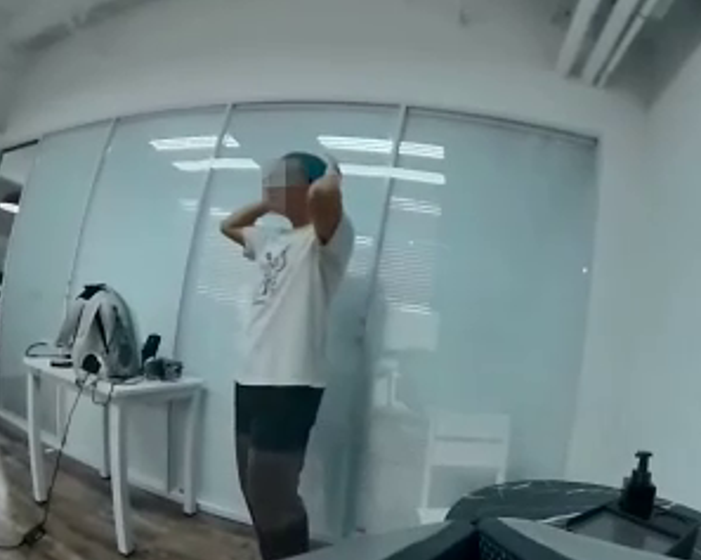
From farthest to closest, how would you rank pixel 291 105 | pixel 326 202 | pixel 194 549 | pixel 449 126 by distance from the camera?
pixel 291 105 → pixel 449 126 → pixel 194 549 → pixel 326 202

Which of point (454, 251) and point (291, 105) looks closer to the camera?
point (454, 251)

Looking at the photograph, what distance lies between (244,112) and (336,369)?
1743 mm

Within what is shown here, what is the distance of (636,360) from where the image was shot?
125.9 centimetres

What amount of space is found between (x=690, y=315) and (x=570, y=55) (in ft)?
5.098

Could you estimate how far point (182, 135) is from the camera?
2.486 meters

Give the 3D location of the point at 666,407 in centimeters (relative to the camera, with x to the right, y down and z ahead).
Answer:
(117.6, 47.0, 93.7)

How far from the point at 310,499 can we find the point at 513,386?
1242 millimetres

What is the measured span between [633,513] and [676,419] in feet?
2.274

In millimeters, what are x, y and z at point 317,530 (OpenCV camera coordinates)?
(-259, 1325, 1714)

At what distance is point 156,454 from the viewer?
2073 millimetres

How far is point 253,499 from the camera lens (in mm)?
1256

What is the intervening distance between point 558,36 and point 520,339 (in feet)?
6.284

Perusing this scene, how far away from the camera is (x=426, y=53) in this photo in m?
2.029

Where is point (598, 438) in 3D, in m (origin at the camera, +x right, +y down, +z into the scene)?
(1.154, 0.758, 1.312)

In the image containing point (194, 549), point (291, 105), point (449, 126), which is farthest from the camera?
point (291, 105)

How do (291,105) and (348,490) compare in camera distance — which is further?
(291,105)

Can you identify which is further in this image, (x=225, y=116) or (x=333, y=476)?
(x=225, y=116)

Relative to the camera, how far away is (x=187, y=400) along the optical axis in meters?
2.058

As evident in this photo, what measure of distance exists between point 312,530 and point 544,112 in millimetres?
2654

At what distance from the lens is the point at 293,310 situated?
1306mm

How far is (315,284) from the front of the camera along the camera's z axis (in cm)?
132.5

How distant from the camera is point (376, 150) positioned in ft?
6.632
